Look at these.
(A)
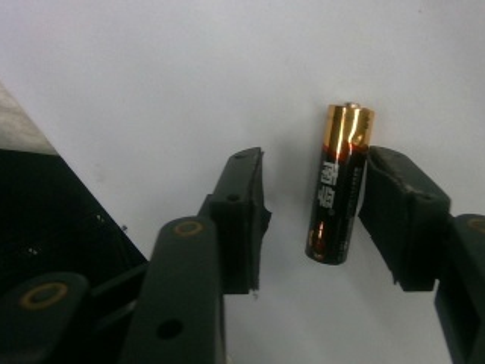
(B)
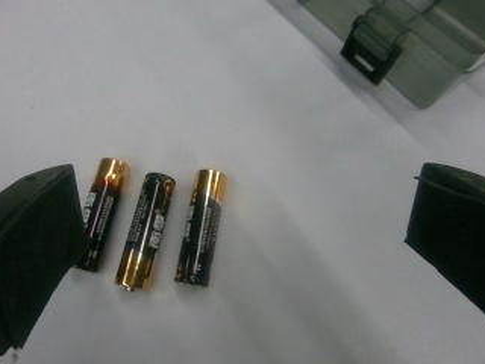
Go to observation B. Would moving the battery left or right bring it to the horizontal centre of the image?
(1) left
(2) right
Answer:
(2)
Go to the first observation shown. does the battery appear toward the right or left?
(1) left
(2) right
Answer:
(2)
